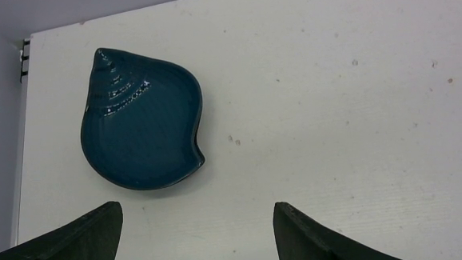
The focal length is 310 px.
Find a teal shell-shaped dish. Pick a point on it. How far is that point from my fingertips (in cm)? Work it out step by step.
Where the fingertips would meet: at (196, 209), depth ≈ 14.9 cm
Teal shell-shaped dish: at (142, 131), depth ≈ 37.7 cm
Ahead = object depth − fingertip depth = 37.7 − 14.9 = 22.8 cm
Right of the fingertips ≈ -7.3 cm
Down from the fingertips ≈ -6.8 cm
Distance = √(ahead² + right² + down²) = √(22.8² + (-7.3)² + (-6.8)²) = 24.9 cm
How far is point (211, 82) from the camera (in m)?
0.414
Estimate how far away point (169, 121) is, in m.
0.380
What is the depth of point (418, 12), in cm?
38.8
